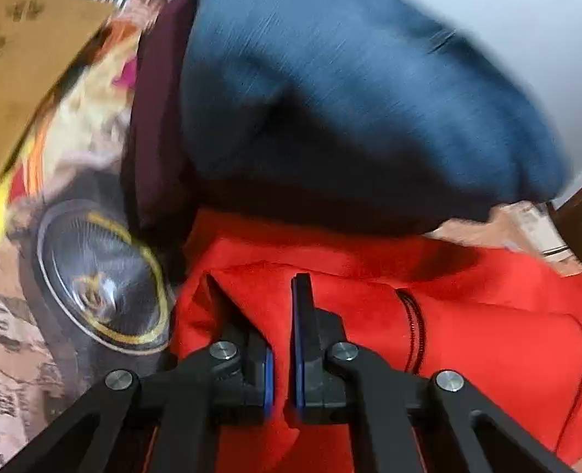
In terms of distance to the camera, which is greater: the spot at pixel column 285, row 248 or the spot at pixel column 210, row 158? the spot at pixel column 285, row 248
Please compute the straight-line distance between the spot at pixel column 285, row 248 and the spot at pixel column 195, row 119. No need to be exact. 9 centimeters
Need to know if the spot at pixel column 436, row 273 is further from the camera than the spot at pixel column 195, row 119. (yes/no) yes
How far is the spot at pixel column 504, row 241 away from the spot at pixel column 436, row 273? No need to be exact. 17 centimeters
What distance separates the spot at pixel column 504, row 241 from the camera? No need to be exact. 34 centimeters
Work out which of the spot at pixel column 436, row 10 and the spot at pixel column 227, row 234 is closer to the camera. the spot at pixel column 227, row 234
